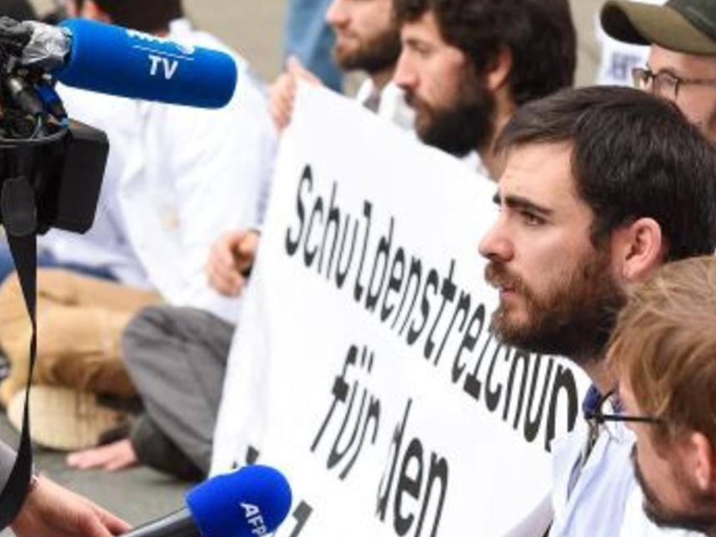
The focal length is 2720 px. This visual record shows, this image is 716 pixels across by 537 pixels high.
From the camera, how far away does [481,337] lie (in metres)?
4.97

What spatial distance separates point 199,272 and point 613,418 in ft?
12.8

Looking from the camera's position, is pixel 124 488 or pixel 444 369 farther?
pixel 124 488

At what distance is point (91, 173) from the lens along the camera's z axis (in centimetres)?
305

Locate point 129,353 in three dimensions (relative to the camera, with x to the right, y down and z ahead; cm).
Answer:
(-56, 21, 663)

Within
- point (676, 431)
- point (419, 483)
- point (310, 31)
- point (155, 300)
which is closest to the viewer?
point (676, 431)

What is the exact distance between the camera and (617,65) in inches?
270

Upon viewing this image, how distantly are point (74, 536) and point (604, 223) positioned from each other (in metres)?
0.91

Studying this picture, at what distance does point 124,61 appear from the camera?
310 cm

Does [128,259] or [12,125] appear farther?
[128,259]

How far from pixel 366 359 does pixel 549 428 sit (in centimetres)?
89

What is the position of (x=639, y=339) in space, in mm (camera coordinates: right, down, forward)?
(305, 77, 2959)

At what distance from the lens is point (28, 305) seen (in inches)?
117

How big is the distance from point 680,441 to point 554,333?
3.29 ft

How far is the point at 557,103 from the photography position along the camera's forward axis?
404 cm

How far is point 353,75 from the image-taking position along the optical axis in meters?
9.91

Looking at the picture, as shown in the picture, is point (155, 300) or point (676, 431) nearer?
point (676, 431)

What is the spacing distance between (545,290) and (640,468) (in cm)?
96

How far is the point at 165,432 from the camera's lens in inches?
257

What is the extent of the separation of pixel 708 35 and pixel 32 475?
1.80 m

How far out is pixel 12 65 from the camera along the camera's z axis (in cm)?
301

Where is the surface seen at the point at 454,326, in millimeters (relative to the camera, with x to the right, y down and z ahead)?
(180, 109, 5106)

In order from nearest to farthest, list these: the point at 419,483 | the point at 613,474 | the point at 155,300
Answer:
the point at 613,474, the point at 419,483, the point at 155,300
